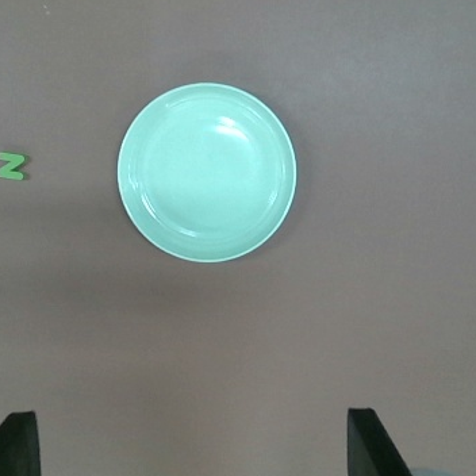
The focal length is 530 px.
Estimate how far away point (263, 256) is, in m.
0.620
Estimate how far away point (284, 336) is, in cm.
63.8
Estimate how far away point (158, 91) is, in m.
0.591
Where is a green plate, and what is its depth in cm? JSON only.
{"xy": [207, 164], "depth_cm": 60.0}
